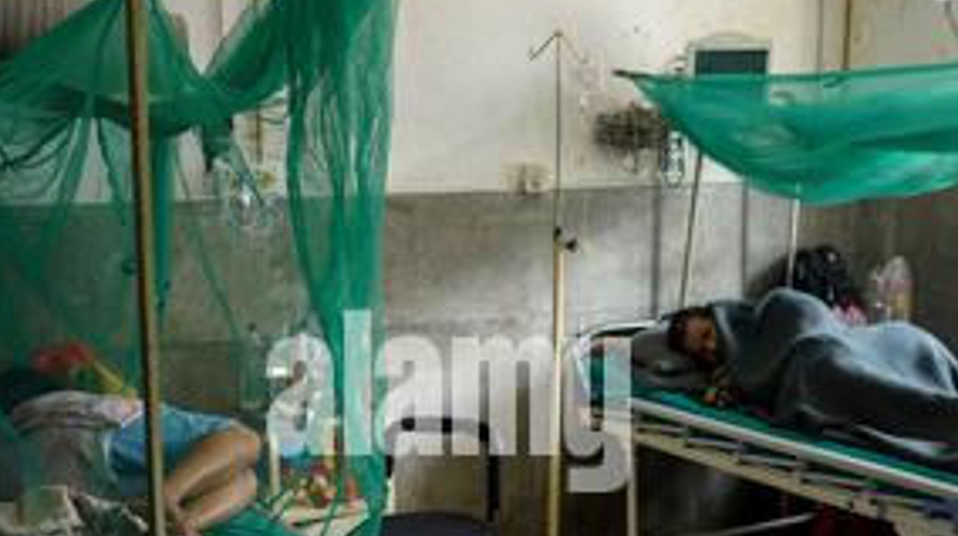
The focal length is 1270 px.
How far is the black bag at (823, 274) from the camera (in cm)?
492.2
